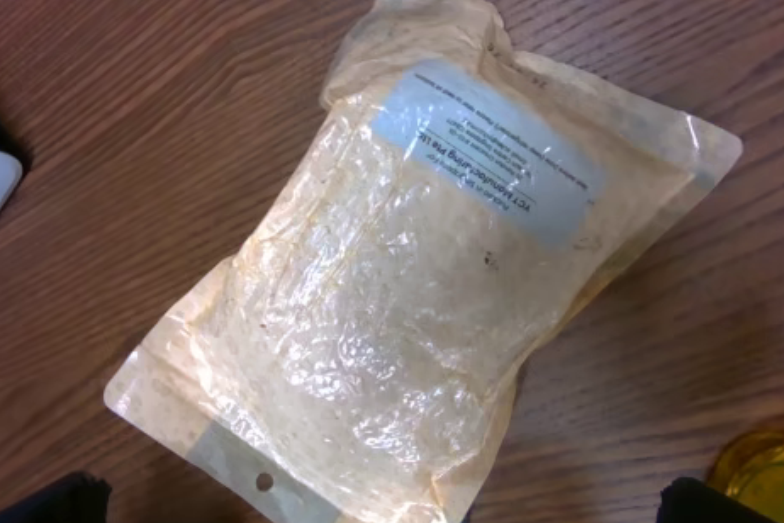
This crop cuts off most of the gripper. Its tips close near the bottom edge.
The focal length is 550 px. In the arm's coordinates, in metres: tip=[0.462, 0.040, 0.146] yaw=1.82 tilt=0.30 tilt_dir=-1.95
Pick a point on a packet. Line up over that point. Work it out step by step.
Packet: pixel (494, 179)
Spot straight below the gripper: (474, 324)
Error right in the picture ≈ 0.004 m
Error up in the picture ≈ 0.052 m
Picture right, in the arm's axes = (cos(yaw), sin(yaw)) = (cos(1.82), sin(1.82)) = (-0.247, 0.969)
Picture up, in the arm's axes = (-sin(yaw), cos(yaw)) = (-0.969, -0.247)
Move = error right × picture right + error up × picture up = 0.004 × (-0.247, 0.969) + 0.052 × (-0.969, -0.247) = (-0.051, -0.009) m
New position = tip + move = (0.462, 0.040) + (-0.051, -0.009) = (0.411, 0.031) m
Length of the move = √((-0.051)² + (-0.009)²) = 0.052 m
Lined up before the move (within 0.02 m)? 0.052 ≥ 0.02, so no
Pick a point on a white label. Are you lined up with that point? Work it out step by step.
White label: pixel (460, 128)
Spot straight below the gripper: (474, 324)
Error right in the picture ≈ -0.007 m
Error up in the picture ≈ 0.068 m
Picture right, in the arm's axes = (cos(yaw), sin(yaw)) = (cos(1.82), sin(1.82)) = (-0.247, 0.969)
Picture up, in the arm's axes = (-sin(yaw), cos(yaw)) = (-0.969, -0.247)
Move = error right × picture right + error up × picture up = -0.007 × (-0.247, 0.969) + 0.068 × (-0.969, -0.247) = (-0.064, -0.024) m
New position = tip + move = (0.462, 0.040) + (-0.064, -0.024) = (0.398, 0.016) m
Length of the move = √((-0.064)² + (-0.024)²) = 0.068 m
Lined up (within 0.02 m)? 0.068 ≥ 0.02, so no
